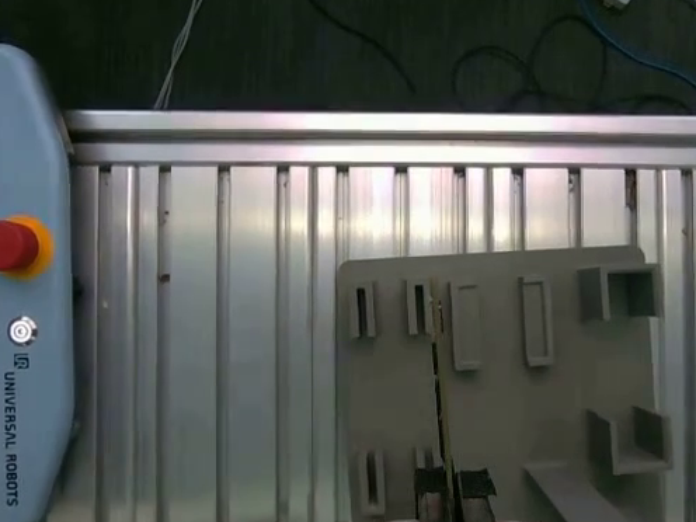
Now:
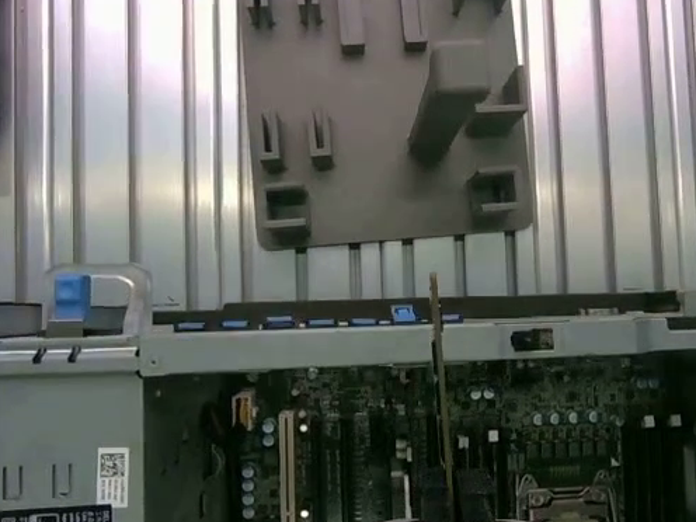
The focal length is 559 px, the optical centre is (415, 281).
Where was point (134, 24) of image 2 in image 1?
[223, 326]
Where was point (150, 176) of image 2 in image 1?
[239, 498]
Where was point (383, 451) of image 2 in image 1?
out of view
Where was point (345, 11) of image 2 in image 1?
[461, 328]
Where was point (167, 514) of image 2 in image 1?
out of view
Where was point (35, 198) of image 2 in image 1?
[117, 520]
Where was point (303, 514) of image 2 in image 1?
out of view
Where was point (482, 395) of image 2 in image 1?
out of view
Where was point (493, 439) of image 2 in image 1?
out of view
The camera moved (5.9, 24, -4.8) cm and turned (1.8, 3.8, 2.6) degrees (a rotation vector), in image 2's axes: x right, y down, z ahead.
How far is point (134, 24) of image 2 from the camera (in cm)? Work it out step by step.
Same point in image 1: (223, 326)
Lens distortion: small
Without the rotation = (223, 326) rotated by (-1.8, -3.8, -2.6) degrees = (183, 355)
Disparity in y = 355 - 24 = 331 px
Pixels from centre = 355 - 281 = 74 px
Depth = (focal length * move down - pixels from centre * move ahead) / disparity = (559 * 24 - 74 * (-4.8)) / 331 = (13416 - (-355.2)) / 331 = 13771.2 / 331 = 41.6 cm
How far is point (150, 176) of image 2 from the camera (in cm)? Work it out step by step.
Same point in image 1: (239, 498)
Lens distortion: small
Without the rotation = (239, 498) rotated by (-1.8, -3.8, -2.6) degrees = (206, 533)
Disparity in y = 533 - 176 = 357 px
Pixels from centre = 533 - 281 = 252 px
Depth = (focal length * move down - pixels from centre * move ahead) / disparity = (559 * 24 - 252 * (-4.8)) / 357 = (13416 - (-1209.6)) / 357 = 14625.6 / 357 = 41.0 cm
